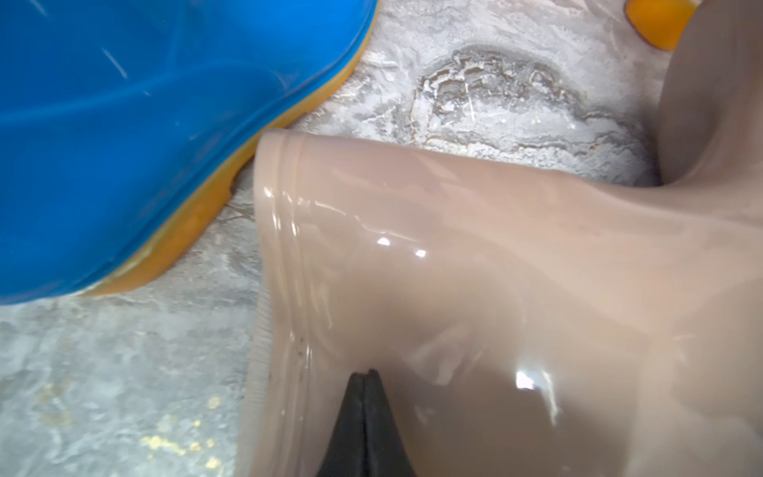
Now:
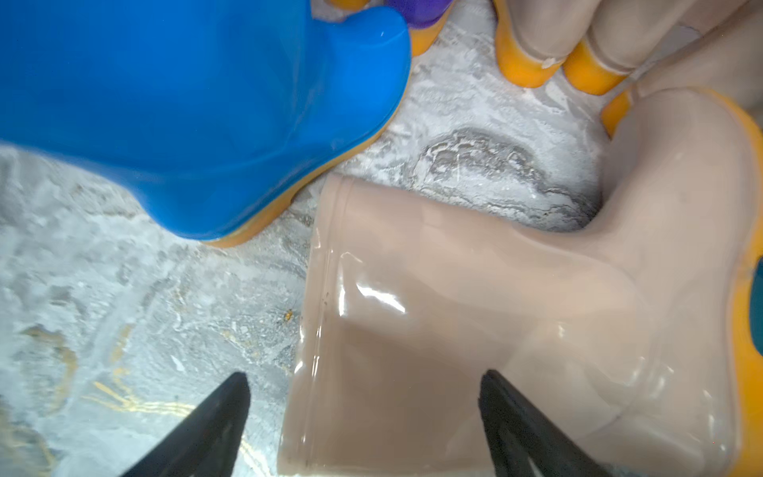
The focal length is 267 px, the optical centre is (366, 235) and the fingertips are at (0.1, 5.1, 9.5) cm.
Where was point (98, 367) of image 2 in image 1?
out of view
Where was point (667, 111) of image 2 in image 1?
out of view
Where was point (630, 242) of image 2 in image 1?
out of view
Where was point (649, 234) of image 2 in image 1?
out of view
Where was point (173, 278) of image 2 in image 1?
[35, 367]
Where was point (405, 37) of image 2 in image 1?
out of view
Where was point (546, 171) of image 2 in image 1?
[579, 90]
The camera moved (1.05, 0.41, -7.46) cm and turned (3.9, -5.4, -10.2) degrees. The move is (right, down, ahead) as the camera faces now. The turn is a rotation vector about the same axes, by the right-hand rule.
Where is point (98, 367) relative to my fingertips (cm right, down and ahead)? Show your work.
Same point in image 1: out of view, so can't triangulate
Depth by eye ~ 16.5 cm
Right of the camera ~ -16.6 cm
Down from the camera ~ 7.7 cm
Offset = (right, down, depth) - fingertips = (-16.6, 7.7, 16.5) - (0.1, 5.1, 9.5) = (-16.7, 2.6, 7.0) cm
Between the fingers? no
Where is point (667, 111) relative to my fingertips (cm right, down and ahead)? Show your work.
Same point in image 1: out of view, so can't triangulate
Depth by eye ~ 18.5 cm
Right of the camera ~ 21.0 cm
Down from the camera ~ -8.0 cm
Offset = (right, down, depth) - fingertips = (21.0, -8.0, 18.5) - (0.1, 5.1, 9.5) = (20.9, -13.1, 9.0) cm
Between the fingers? no
